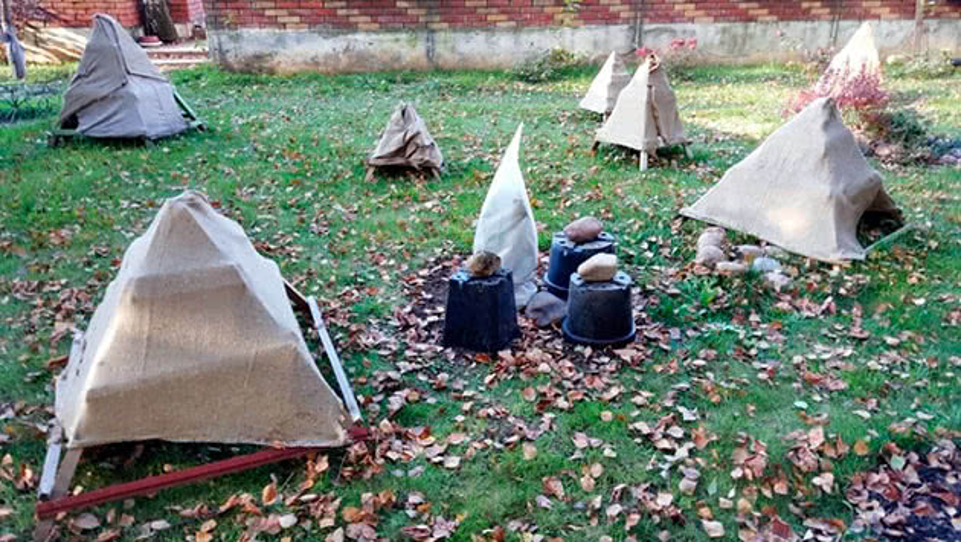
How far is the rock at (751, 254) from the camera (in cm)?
551.6
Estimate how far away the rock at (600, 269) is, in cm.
437.1
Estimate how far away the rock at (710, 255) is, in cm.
550.8
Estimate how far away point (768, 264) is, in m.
5.320
